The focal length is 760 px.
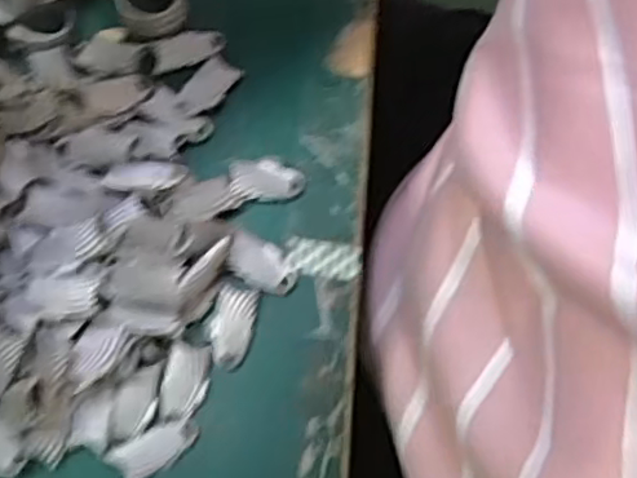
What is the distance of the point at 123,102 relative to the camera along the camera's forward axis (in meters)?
0.299

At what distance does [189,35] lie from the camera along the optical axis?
31.5cm

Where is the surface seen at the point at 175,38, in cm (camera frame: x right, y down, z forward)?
(-6.1, -8.5, 31.3)

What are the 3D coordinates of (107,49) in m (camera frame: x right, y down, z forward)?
(-0.089, -0.080, 0.312)

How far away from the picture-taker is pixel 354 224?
11.89 inches

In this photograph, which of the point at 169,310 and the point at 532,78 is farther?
the point at 169,310

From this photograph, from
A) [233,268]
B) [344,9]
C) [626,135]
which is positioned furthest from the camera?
[344,9]

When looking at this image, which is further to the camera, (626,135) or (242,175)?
(242,175)

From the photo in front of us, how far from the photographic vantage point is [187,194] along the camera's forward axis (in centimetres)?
29.1

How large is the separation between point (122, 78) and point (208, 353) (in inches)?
4.65

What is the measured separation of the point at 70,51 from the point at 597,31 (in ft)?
0.683

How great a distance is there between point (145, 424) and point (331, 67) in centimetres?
16.4

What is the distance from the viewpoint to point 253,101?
1.022 ft

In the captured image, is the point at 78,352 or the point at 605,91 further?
the point at 78,352

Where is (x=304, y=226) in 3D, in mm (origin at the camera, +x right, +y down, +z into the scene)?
(-6, -5, 300)

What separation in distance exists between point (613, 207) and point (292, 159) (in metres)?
0.132

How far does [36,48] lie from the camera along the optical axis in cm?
30.5

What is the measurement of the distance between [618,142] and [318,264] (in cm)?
12.2

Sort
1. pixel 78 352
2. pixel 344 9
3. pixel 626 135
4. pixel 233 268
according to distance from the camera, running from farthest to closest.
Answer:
pixel 344 9 > pixel 233 268 > pixel 78 352 > pixel 626 135

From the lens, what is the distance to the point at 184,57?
1.028 ft

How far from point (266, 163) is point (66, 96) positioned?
0.275 feet

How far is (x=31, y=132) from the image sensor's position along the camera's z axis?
28.0 cm

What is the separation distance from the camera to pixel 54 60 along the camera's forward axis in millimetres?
307
